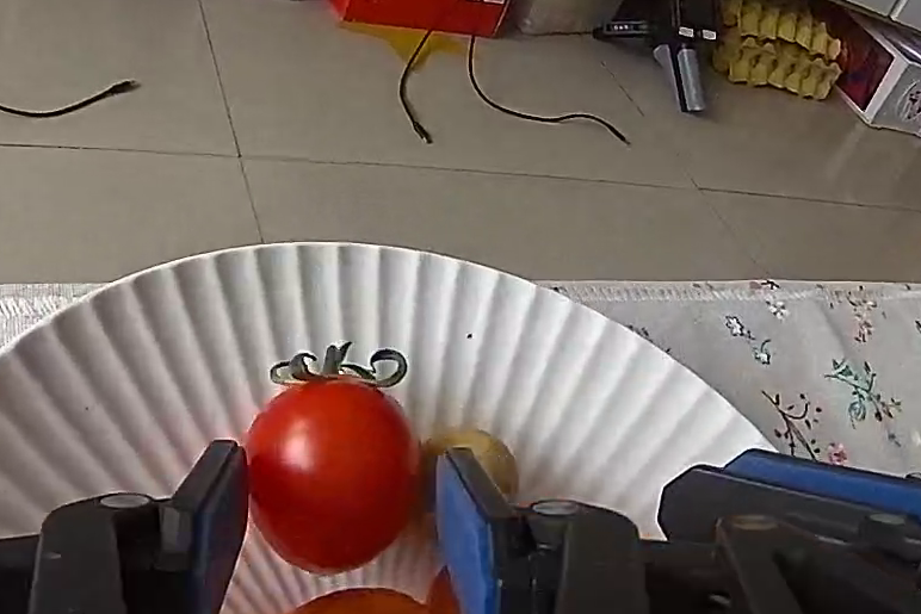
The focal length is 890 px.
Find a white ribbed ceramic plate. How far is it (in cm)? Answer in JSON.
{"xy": [104, 399], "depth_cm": 16.9}
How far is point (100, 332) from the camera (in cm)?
17.3
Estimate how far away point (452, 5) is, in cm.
110.2
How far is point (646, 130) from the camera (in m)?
1.116
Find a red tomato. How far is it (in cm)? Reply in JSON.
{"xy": [329, 453], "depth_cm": 14.4}
